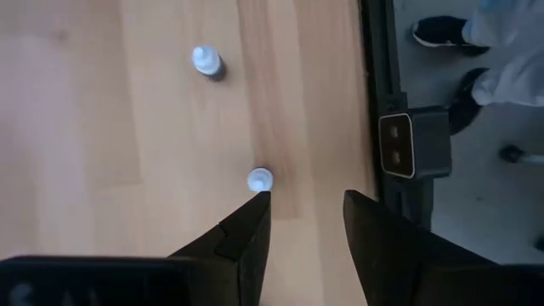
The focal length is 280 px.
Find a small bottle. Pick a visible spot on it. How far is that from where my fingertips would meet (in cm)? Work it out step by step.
Where the fingertips would meet: pixel (299, 204), depth ≈ 11.0 cm
Small bottle: pixel (208, 63), depth ≈ 19.3 cm
Ahead = object depth - fingertip depth = 19.3 - 11.0 = 8.3 cm
Right of the fingertips ≈ -5.6 cm
Down from the fingertips ≈ -8.4 cm
Total distance = sqrt(ahead^2 + right^2 + down^2) = sqrt(8.3^2 + (-5.6)^2 + (-8.4)^2) = 13.1 cm
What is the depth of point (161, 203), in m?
0.233
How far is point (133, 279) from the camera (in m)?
0.035
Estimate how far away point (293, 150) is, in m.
0.234
